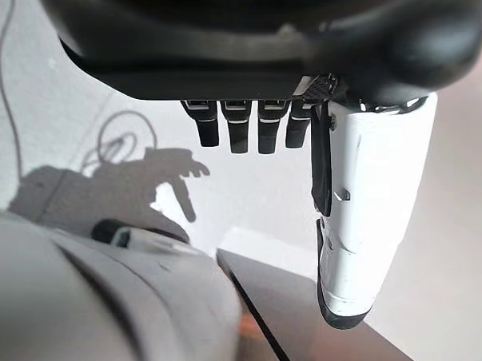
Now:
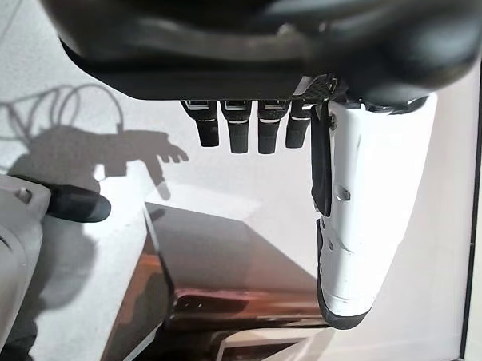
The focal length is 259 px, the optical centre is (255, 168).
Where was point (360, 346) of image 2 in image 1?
out of view
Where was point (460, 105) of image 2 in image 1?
out of view
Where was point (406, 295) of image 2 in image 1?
out of view
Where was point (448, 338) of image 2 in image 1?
out of view
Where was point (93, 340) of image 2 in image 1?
out of view
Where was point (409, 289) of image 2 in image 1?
out of view
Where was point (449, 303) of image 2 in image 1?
out of view
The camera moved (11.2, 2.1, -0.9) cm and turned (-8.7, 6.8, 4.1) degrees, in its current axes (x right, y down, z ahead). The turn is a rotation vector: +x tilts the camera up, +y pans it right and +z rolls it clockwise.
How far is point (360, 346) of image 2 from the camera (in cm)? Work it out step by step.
In image 1: out of view, so can't triangulate
Estimated depth ≈ 98.0 cm
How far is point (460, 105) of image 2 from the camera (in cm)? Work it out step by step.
In image 1: out of view, so can't triangulate
Estimated depth ≈ 131.7 cm
